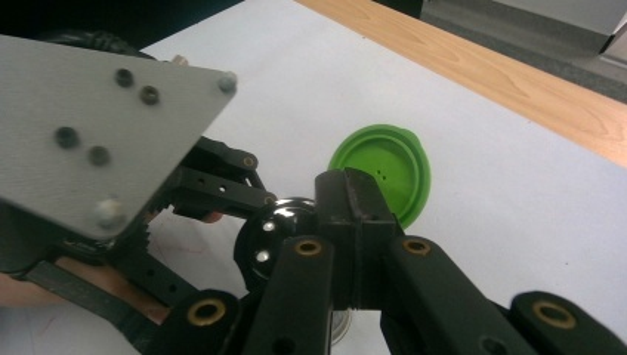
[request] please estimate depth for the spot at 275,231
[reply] approx. 0.120 meters
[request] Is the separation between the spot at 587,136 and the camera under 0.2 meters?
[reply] no
